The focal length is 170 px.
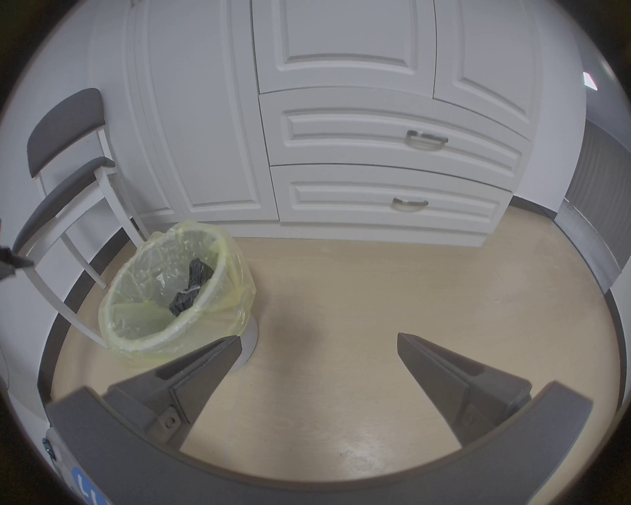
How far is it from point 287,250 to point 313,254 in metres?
0.092

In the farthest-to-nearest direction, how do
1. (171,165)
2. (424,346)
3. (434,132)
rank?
(171,165) → (434,132) → (424,346)

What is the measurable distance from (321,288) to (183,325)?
351mm

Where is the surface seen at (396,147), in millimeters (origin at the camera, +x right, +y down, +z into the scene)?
(194, -254, 346)

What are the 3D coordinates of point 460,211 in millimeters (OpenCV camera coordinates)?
(463, -134, 437)

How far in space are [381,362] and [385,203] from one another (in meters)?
0.407

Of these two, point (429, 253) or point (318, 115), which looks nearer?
point (318, 115)

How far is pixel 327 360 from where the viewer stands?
1.046ft

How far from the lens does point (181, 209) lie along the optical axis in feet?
1.763

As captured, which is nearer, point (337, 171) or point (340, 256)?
point (337, 171)

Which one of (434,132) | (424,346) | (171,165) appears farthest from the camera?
(171,165)

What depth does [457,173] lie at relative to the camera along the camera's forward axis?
0.357 m

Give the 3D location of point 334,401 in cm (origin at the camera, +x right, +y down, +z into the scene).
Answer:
(3.5, 28.1, 25.8)

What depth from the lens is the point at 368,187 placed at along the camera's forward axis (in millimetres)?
436

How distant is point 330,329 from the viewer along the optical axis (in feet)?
1.210

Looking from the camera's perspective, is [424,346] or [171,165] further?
[171,165]

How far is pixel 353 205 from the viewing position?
483mm

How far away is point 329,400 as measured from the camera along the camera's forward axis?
261 millimetres

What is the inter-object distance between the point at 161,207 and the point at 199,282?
57.1cm

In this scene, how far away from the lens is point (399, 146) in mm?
345

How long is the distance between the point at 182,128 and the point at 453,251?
971 mm

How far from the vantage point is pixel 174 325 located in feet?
0.446

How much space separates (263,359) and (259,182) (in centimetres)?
45.5
